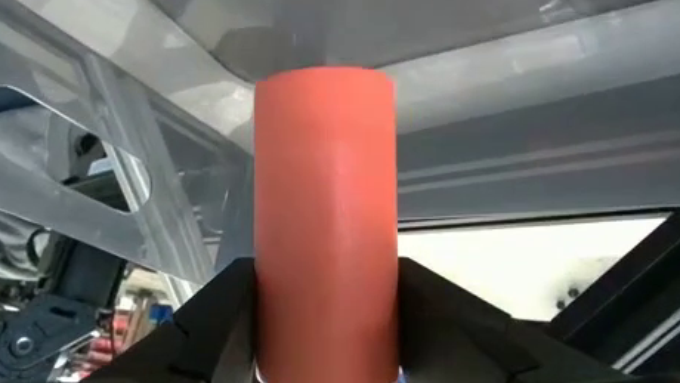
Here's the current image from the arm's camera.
* **the spot at x=422, y=119 depth:** 20.5 centimeters
* **the spot at x=145, y=365 depth:** 5.8 centimeters
* **the spot at x=257, y=370 depth:** 9.5 centimeters
* **the spot at x=99, y=274 depth:** 39.6 centimeters
* **the spot at x=368, y=15 depth:** 15.6 centimeters
* **the spot at x=568, y=92 depth:** 17.7 centimeters
* **dist the spot at x=422, y=119 to the spot at x=405, y=345:** 12.6 centimeters
* **measured depth of the spot at x=405, y=345:** 9.6 centimeters
